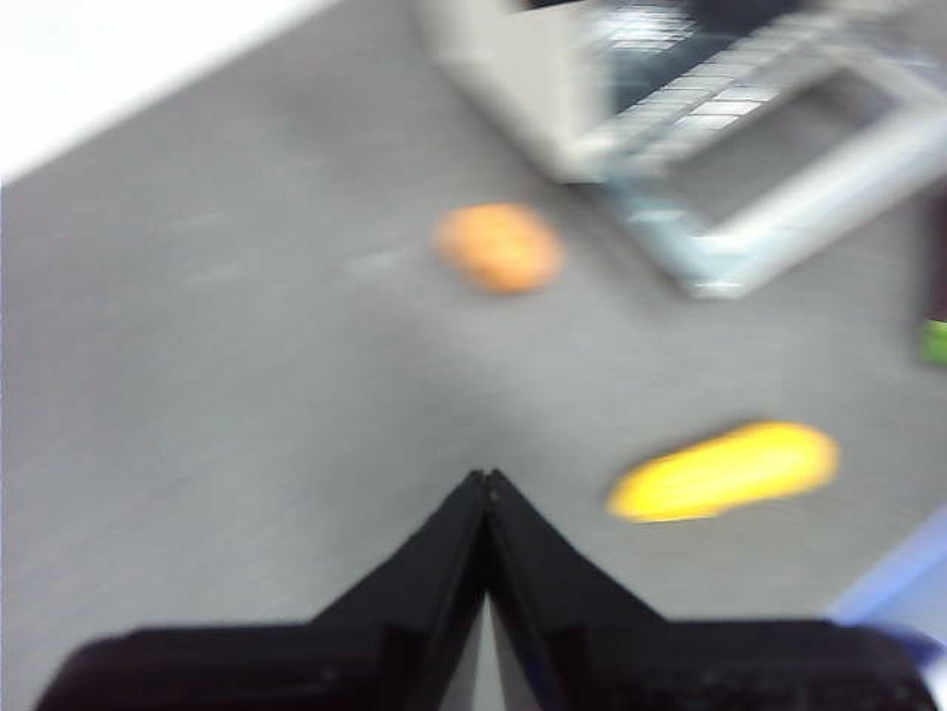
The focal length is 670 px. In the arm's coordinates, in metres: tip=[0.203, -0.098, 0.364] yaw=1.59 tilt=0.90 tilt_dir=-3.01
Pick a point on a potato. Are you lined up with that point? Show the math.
Potato: at (500, 246)
Where the gripper would land if lowered straight down: (571, 689)
Error right in the picture ≈ -0.030 m
Error up in the picture ≈ 0.308 m
Picture right, in the arm's axes = (cos(yaw), sin(yaw)) = (cos(1.59), sin(1.59)) = (-0.019, 1.000)
Picture up, in the arm's axes = (-sin(yaw), cos(yaw)) = (-1.000, -0.019)
Move = error right * picture right + error up * picture up = -0.030 * (-0.019, 1.000) + 0.308 * (-1.000, -0.019) = (-0.307, -0.036) m
Target = tip + move = (0.203, -0.098) + (-0.307, -0.036) = (-0.104, -0.134) m
Distance to move = sqrt((-0.307)^2 + (-0.036)^2) = 0.309 m
Lined up (within 0.02 m)? 0.309 >= 0.02, so no
